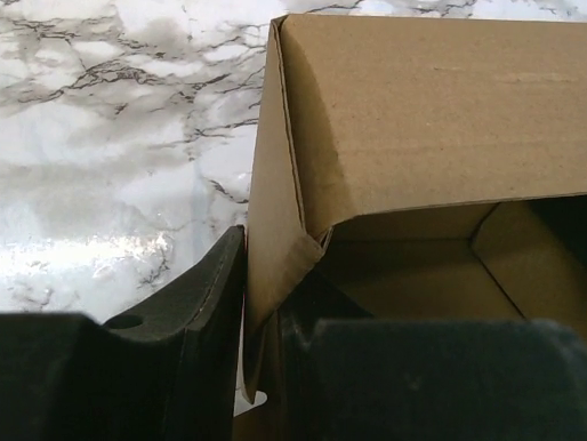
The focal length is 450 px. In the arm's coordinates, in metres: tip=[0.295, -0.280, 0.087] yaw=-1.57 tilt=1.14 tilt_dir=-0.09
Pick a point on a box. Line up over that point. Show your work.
Box: pixel (413, 133)
Going straight down, the gripper lands at: (259, 240)
Error right in the image ≈ 0.019 m
Error up in the image ≈ 0.010 m
Image right, in the arm's axes = (cos(yaw), sin(yaw)) = (cos(-1.57), sin(-1.57)) = (0.001, -1.000)
Image up, in the arm's axes = (-sin(yaw), cos(yaw)) = (1.000, 0.001)
Move = error right × image right + error up × image up = 0.019 × (0.001, -1.000) + 0.010 × (1.000, 0.001) = (0.010, -0.019) m
Goal = tip + move = (0.295, -0.280) + (0.010, -0.019) = (0.305, -0.299) m
Distance to move = √(0.010² + (-0.019)²) = 0.021 m
Lined up before moving (within 0.02 m)? 0.021 ≥ 0.02, so no
